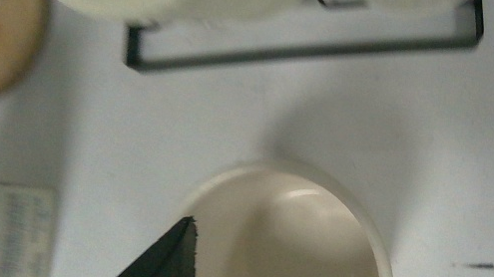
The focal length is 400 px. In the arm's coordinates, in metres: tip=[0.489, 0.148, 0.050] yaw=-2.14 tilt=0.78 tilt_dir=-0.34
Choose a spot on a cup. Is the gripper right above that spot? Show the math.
Cup: at (293, 275)
Where the gripper would land: (353, 220)
Gap right in the image ≈ -0.043 m
Gap up in the image ≈ -0.030 m
Image right, in the arm's axes = (cos(yaw), sin(yaw)) = (cos(-2.14), sin(-2.14)) = (-0.539, -0.842)
Image up, in the arm's axes = (-sin(yaw), cos(yaw)) = (0.842, -0.539)
Move = gap right · image right + gap up · image up = -0.043 · (-0.539, -0.842) + (-0.030) · (0.842, -0.539) = (-0.002, 0.052) m
Goal = tip + move = (0.489, 0.148) + (-0.002, 0.052) = (0.487, 0.200) m
Distance to move = √((-0.002)² + 0.052²) = 0.052 m
Lined up (within 0.02 m)? 0.052 ≥ 0.02, so no
